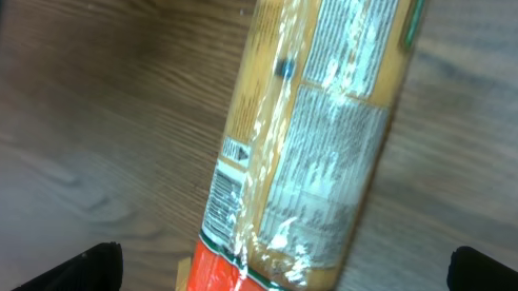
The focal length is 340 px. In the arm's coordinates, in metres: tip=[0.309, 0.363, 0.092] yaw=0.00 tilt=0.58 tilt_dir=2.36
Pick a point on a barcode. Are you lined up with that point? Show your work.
Barcode: pixel (225, 186)
Spot straight below the gripper: (357, 204)
Gap right in the picture ≈ -0.070 m
Gap up in the picture ≈ 0.006 m
Picture right, in the arm's axes = (cos(yaw), sin(yaw)) = (cos(0.00), sin(0.00)) = (1.000, 0.000)
Picture up, in the arm's axes = (-sin(yaw), cos(yaw)) = (0.000, 1.000)
Move = gap right × picture right + gap up × picture up = -0.070 × (1.000, 0.000) + 0.006 × (0.000, 1.000) = (-0.070, 0.006) m
Goal = tip + move = (0.309, 0.363) + (-0.070, 0.006) = (0.239, 0.369) m
Length of the move = √((-0.070)² + 0.006²) = 0.070 m
Lined up (within 0.02 m)? 0.070 ≥ 0.02, so no
